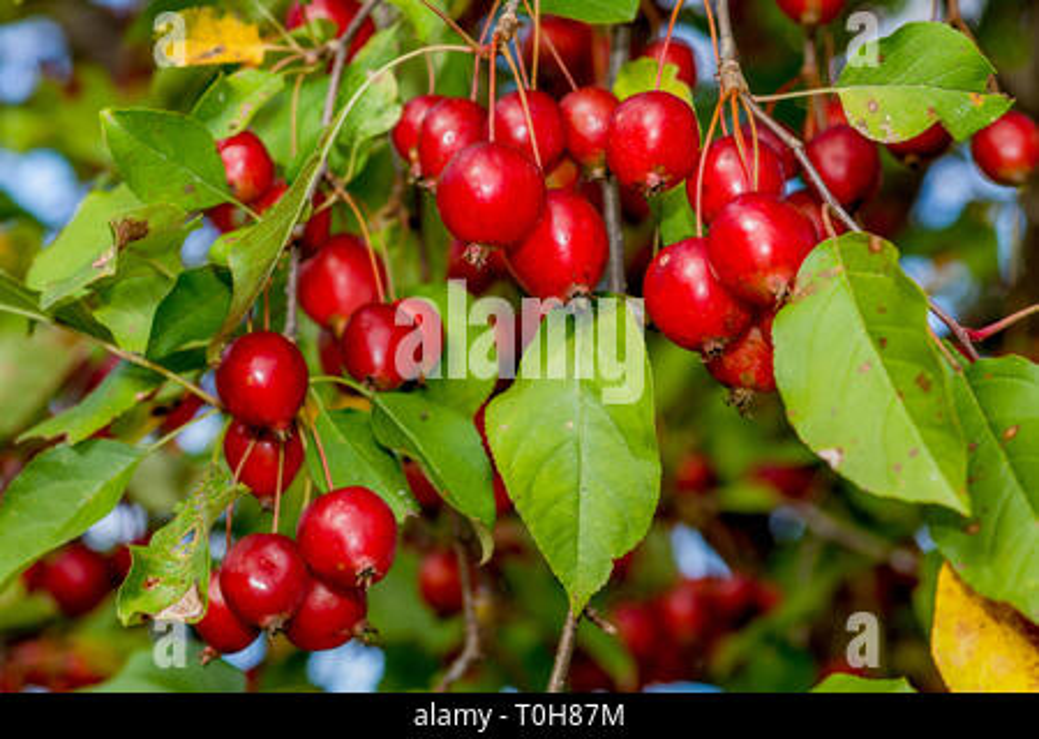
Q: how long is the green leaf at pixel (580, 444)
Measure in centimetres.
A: It measures roughly 6.7 cm.
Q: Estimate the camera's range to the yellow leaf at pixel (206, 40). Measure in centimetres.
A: It's 46.5 cm away.
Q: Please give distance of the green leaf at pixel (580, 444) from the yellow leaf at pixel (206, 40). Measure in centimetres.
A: 16.3 cm
